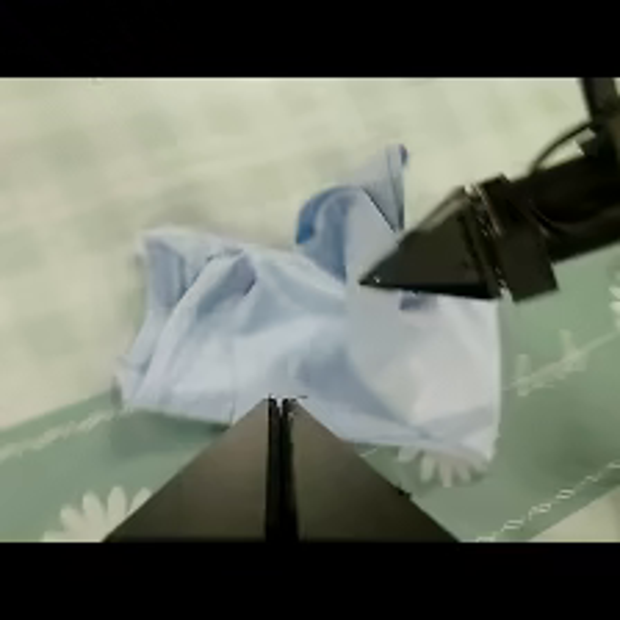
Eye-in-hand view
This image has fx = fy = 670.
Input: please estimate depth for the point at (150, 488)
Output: Looks like 519mm.
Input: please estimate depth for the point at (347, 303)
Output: Looks like 607mm.
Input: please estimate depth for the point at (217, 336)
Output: Looks like 569mm.
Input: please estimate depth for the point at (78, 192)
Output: Looks like 559mm.
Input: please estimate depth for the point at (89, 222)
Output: Looks like 556mm.
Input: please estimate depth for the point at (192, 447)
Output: Looks like 537mm.
